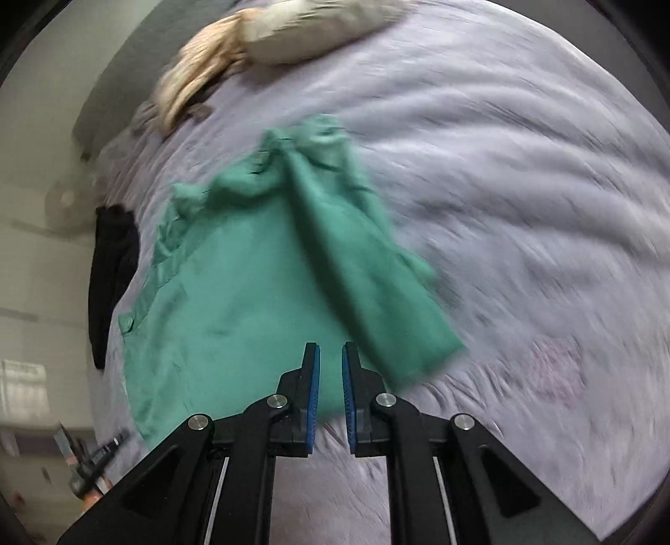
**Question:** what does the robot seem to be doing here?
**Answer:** folding or picking up laundry

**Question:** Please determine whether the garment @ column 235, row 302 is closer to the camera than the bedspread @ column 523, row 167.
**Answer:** No

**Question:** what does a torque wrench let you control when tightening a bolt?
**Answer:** how tight it gets

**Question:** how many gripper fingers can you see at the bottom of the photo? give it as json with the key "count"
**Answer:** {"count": 2}

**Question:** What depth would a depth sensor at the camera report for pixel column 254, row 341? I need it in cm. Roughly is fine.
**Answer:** 23 centimeters from the camera.

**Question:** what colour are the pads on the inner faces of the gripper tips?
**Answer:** the pads are blue.

